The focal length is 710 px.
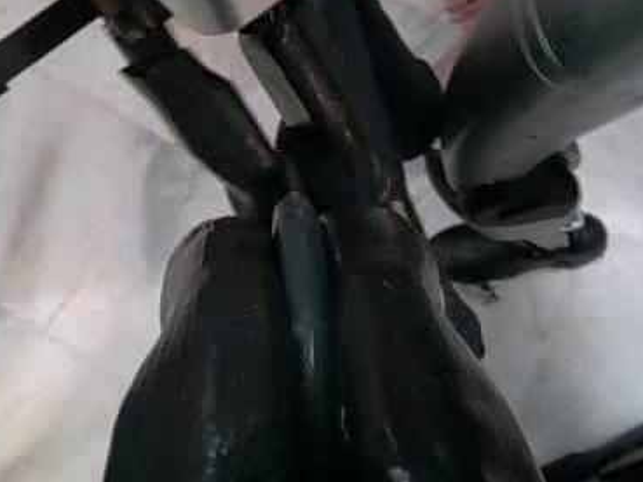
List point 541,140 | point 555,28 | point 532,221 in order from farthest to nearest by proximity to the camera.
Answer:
point 532,221, point 541,140, point 555,28

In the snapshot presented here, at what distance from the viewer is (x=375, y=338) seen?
0.218 feet

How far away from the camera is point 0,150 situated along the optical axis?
3.380 feet

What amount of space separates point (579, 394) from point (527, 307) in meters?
0.11

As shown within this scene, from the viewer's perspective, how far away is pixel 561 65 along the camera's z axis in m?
0.33

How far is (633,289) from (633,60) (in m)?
0.60

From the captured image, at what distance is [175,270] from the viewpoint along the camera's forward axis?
8.3 centimetres

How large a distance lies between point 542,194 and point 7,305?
0.78 meters

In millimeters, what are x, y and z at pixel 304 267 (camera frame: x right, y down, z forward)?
(-2, 3, 75)

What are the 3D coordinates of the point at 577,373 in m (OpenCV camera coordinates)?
(0.283, 0.147, 0.835)

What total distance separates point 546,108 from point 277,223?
303 mm

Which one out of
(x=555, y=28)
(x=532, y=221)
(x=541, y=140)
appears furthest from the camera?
(x=532, y=221)

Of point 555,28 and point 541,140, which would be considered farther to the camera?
point 541,140

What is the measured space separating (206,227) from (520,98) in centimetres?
30.8

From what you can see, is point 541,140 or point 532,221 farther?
point 532,221

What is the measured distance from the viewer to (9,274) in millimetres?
985

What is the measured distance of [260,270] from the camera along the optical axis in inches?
2.91

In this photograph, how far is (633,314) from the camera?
33.04 inches

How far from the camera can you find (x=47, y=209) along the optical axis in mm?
995

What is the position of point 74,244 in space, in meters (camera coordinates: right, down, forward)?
(-0.354, 0.005, 0.976)

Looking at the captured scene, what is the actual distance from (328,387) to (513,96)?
1.067 ft

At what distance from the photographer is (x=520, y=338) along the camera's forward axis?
0.85 metres
